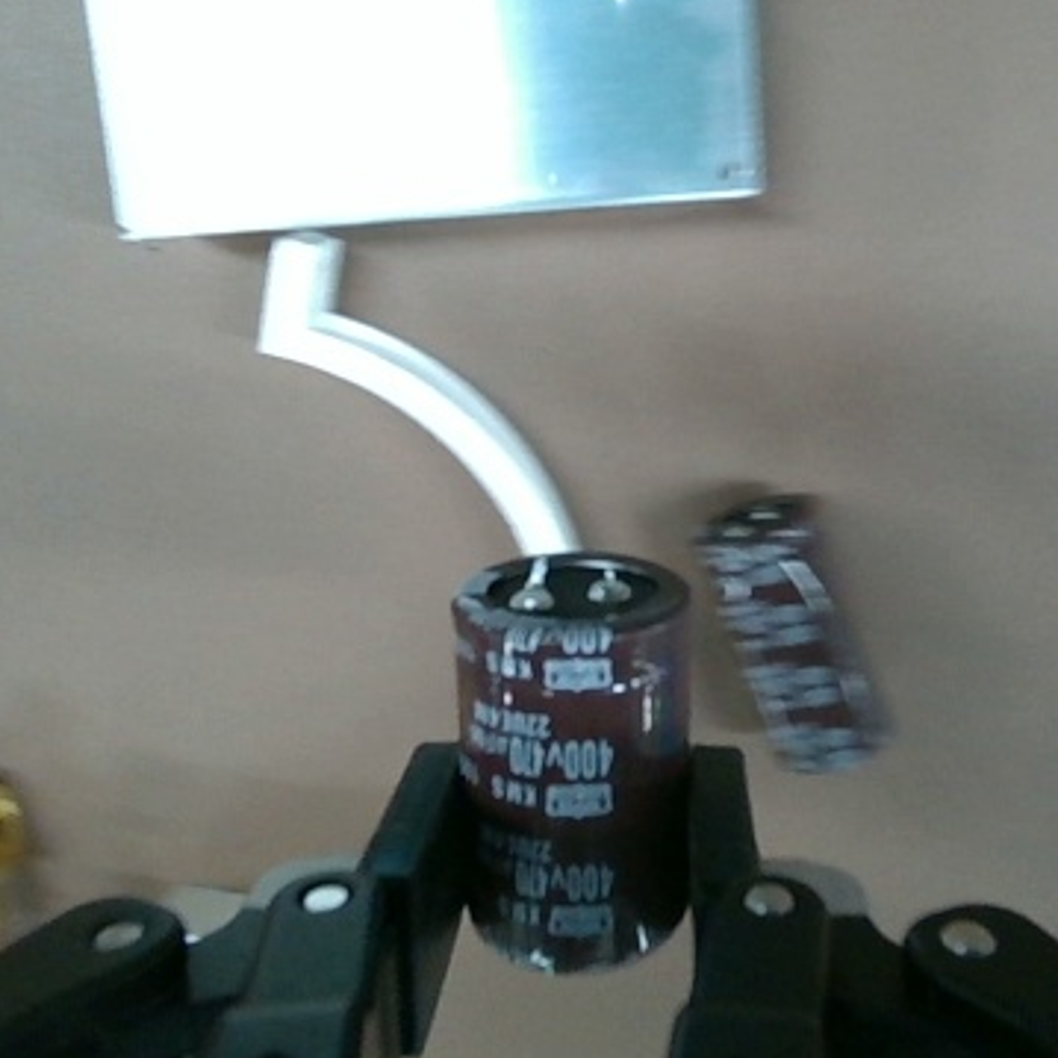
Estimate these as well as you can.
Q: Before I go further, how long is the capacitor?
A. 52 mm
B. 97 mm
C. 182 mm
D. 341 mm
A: A
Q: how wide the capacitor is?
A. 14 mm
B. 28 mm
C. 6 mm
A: B
